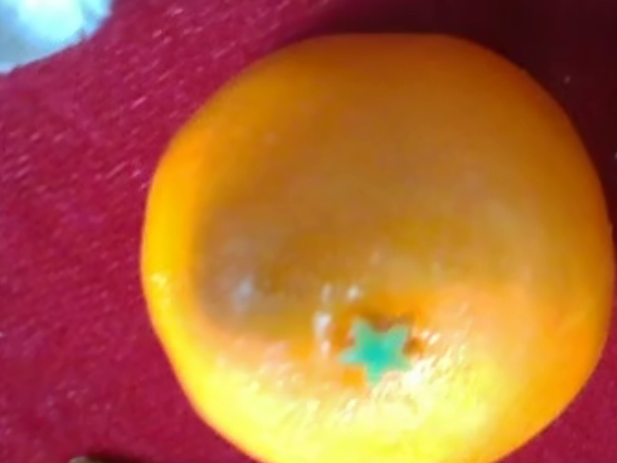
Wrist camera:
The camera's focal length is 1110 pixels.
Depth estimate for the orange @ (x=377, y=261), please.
155 mm.

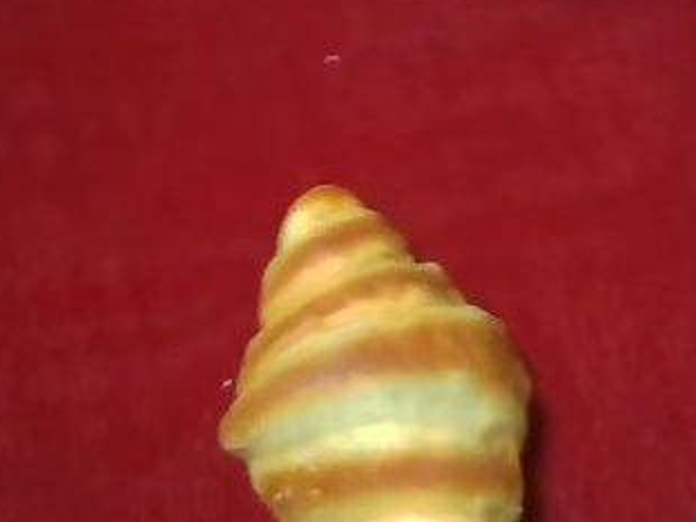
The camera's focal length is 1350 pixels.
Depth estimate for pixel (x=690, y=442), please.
413 mm.

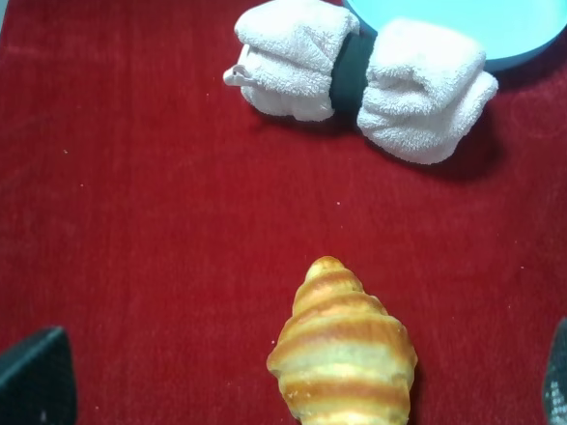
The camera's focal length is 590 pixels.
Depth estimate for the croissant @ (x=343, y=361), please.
325 mm.

